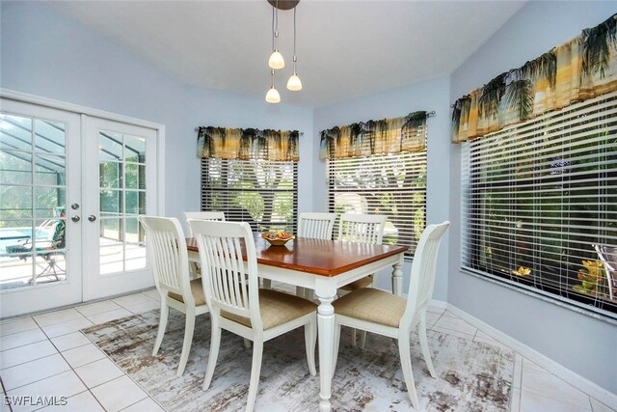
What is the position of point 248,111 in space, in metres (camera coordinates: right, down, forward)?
(-0.85, -1.33, 4.02)

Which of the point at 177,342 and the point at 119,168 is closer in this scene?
the point at 177,342

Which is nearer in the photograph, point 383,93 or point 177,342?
point 177,342

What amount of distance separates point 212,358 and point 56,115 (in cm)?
277

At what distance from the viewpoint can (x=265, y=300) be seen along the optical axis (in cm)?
176

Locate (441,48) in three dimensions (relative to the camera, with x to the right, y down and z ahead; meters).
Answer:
(1.23, -1.46, 2.66)

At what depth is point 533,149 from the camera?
209cm

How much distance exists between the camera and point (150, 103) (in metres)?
3.35

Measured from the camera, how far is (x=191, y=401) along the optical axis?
1535 mm

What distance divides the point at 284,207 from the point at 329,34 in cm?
233

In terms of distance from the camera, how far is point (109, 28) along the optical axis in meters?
2.72

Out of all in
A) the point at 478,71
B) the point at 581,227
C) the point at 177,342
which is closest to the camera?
the point at 581,227

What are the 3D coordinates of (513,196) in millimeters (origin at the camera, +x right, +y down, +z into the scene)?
(1614, -76, 2258)

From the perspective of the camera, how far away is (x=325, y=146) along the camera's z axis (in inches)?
159

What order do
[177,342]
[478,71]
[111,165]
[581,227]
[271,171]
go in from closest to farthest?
[581,227] → [177,342] → [478,71] → [111,165] → [271,171]

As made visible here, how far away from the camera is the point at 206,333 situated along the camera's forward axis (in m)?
2.35

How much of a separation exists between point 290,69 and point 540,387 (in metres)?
3.35

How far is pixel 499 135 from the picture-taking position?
2.43 metres

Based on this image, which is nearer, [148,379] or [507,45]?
[148,379]

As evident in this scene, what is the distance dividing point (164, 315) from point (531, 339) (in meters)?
2.57

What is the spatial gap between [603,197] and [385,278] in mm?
2309

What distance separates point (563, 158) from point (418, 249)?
4.15ft

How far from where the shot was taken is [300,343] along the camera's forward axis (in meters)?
2.21
